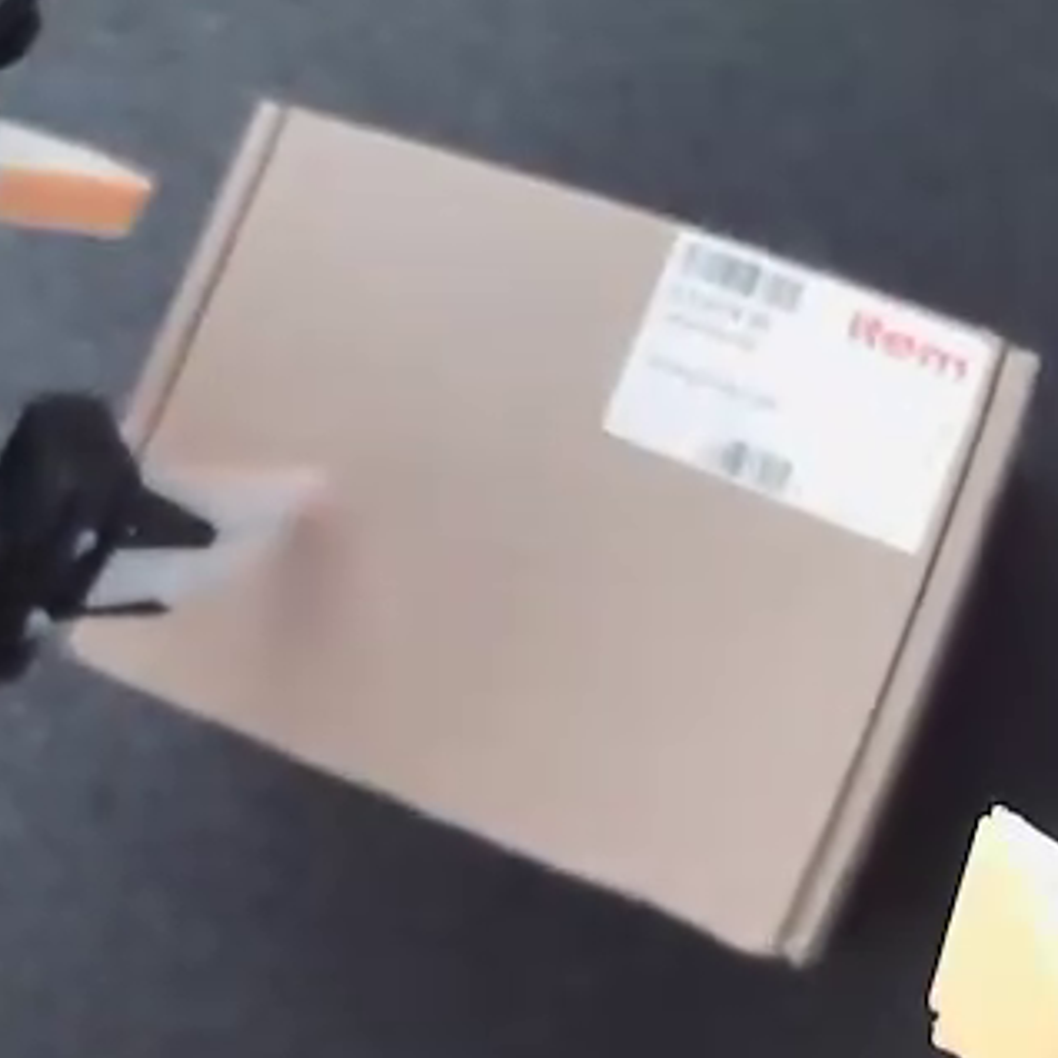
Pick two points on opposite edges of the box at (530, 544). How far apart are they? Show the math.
True size ≈ 12.8 cm
Edges: (428, 813), (655, 216)
Apparent size = √((655 - 428)² + (813 - 216)²) = 639 px
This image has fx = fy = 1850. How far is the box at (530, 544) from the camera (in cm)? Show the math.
Distance from the camera = focal length × true size / apparent size = 1850 × 12.8 / 639 = 37.1 cm
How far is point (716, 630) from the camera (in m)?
0.339
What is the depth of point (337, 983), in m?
0.445
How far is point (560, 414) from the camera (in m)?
0.358
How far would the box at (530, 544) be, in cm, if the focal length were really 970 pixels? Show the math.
Distance from the camera = focal length × true size / apparent size = 970 × 12.8 / 639 = 19.4 cm
